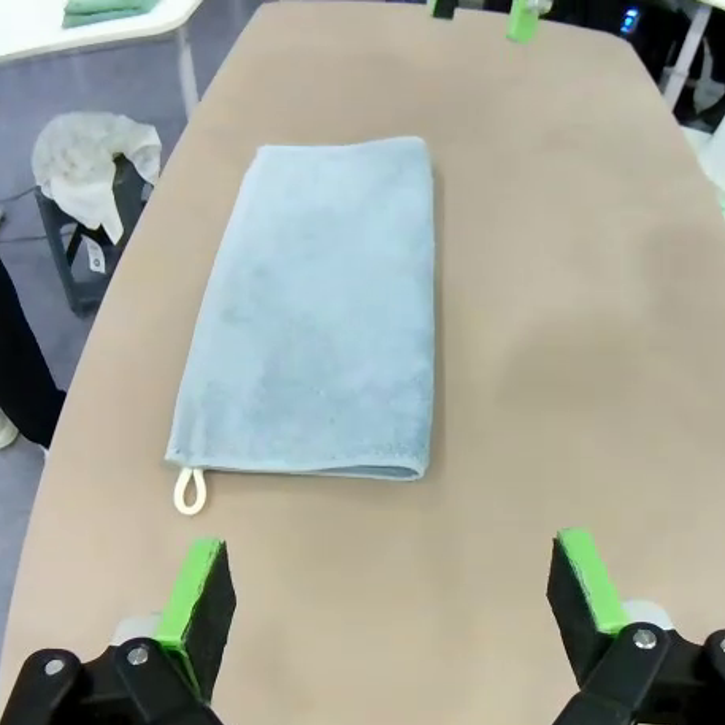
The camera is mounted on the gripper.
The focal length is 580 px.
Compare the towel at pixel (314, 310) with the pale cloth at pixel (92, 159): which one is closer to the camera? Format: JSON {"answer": "towel"}
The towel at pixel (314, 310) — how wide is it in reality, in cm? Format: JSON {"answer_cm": 18.4}
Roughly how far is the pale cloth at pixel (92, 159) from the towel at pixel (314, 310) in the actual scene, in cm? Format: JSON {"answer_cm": 110.1}
